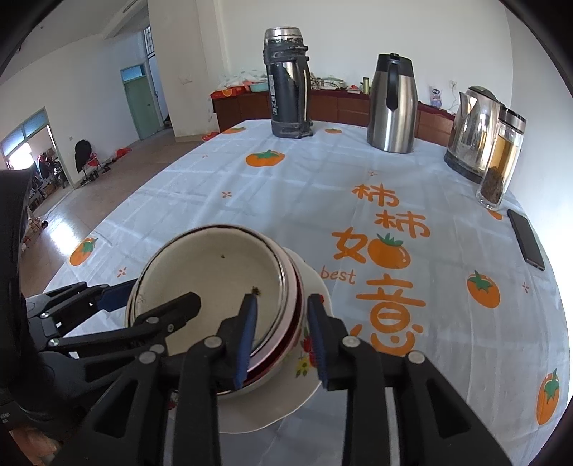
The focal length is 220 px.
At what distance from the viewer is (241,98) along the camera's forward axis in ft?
6.847

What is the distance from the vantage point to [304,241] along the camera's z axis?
27.0cm

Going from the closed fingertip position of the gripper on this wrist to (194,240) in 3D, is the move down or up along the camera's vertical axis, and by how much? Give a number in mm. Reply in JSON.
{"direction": "up", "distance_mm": 40}

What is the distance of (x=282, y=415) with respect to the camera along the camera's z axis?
106 mm

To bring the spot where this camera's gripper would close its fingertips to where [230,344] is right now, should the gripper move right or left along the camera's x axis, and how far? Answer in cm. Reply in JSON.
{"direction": "left", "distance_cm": 2.0}

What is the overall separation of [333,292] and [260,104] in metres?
2.465

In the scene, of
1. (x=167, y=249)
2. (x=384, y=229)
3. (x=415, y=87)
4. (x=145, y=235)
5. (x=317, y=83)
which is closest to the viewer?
(x=167, y=249)

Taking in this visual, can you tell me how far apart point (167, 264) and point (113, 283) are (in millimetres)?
186

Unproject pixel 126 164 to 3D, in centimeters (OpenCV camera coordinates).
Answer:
(-299.3, -157.5, 327.8)

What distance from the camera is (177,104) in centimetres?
294.5

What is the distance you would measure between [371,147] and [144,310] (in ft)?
1.846

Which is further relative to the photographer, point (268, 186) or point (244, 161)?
point (244, 161)

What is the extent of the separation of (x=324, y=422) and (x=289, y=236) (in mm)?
214

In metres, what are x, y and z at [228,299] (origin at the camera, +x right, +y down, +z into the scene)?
(-0.041, 0.043, 0.170)

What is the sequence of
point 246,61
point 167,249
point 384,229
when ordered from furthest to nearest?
point 246,61, point 384,229, point 167,249

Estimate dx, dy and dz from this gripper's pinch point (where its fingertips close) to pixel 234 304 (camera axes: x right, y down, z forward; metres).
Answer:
(-0.038, 0.010, 0.038)

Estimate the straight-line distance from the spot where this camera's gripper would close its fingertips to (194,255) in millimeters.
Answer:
83

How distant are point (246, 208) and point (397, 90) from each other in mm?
402

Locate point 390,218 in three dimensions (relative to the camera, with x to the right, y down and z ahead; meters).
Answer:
(0.159, -0.038, 0.287)

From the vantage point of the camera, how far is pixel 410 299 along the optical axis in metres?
0.196

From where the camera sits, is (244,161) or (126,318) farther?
(244,161)

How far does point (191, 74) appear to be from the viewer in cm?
241.5

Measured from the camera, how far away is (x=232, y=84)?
6.786 ft

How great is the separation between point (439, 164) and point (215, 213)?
0.534 metres

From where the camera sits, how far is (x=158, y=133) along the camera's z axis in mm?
4612

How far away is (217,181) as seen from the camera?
1.333 ft

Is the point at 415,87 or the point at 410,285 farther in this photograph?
the point at 415,87
